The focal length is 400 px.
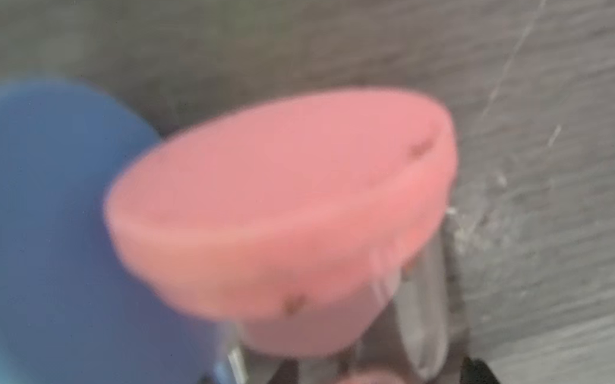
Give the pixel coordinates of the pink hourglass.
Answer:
[280, 212]

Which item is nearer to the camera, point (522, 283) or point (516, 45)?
point (516, 45)

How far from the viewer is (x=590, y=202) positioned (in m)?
0.076

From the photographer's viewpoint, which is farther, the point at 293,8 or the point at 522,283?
the point at 522,283

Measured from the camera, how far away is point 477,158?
0.075 meters

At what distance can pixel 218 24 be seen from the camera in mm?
70

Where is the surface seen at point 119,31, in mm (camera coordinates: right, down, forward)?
(-30, -25, 72)

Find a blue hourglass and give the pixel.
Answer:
(8,254)

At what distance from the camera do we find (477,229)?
0.082 metres

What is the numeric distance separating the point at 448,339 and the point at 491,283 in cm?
1.7

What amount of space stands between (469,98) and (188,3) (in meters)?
0.051

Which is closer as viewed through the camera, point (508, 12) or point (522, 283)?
point (508, 12)

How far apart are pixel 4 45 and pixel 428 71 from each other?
0.232ft

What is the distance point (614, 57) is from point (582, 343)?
6.8cm

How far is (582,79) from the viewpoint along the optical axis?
0.065 meters

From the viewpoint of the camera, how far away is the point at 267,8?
0.068 metres

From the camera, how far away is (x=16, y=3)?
0.237 ft

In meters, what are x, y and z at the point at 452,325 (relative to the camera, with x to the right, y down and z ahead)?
(0.035, 0.030, 0.094)

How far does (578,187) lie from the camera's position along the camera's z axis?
75 millimetres
